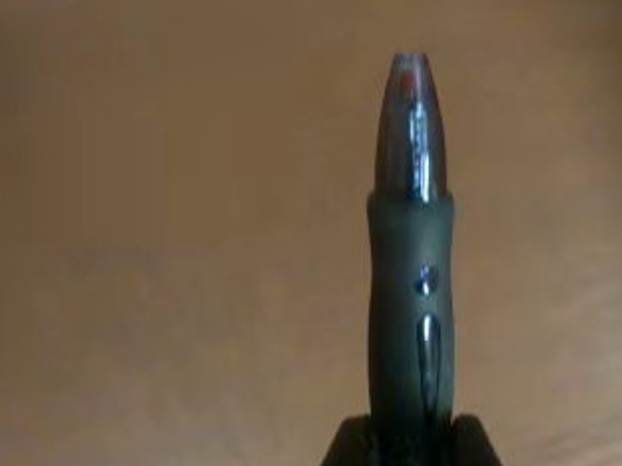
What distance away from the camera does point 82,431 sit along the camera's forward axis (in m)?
0.274

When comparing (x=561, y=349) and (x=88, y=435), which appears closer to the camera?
(x=561, y=349)

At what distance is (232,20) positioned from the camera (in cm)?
25.6

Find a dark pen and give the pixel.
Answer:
(411, 261)

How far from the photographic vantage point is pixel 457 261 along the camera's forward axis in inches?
9.96

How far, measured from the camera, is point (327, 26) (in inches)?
9.94

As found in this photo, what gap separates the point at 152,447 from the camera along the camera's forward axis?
0.892ft

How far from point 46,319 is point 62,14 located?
118mm

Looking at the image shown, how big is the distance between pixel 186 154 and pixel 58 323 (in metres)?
0.083

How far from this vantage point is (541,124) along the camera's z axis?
24.6cm

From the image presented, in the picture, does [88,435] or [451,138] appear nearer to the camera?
[451,138]

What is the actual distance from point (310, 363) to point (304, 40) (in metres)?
0.127

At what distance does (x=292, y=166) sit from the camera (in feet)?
0.846

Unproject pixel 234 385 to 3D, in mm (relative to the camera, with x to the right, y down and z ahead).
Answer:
(-29, 60, 267)

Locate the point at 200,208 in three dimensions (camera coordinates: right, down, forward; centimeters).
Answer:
(-4.2, -1.0, 26.3)

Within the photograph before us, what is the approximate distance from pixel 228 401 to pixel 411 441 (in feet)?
0.620

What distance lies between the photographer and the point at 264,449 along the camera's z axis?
26.7 cm
